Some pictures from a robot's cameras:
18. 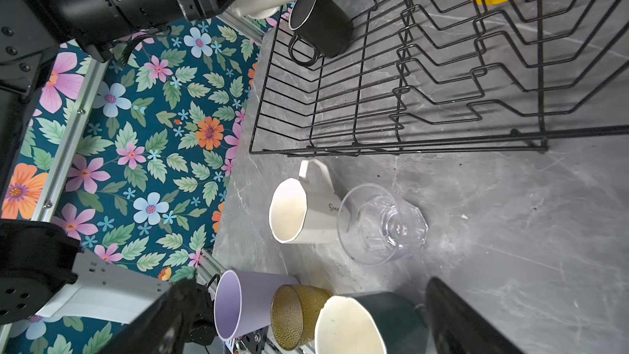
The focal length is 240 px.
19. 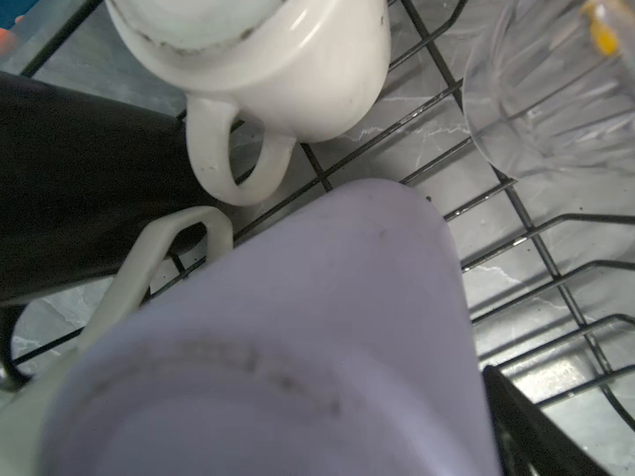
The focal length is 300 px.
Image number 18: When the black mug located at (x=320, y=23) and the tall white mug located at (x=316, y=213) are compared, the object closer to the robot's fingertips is the tall white mug.
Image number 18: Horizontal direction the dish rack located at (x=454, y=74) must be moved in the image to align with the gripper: left.
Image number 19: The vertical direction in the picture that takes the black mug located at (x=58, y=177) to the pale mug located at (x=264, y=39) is up.
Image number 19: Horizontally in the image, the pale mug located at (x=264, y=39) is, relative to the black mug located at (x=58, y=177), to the right.
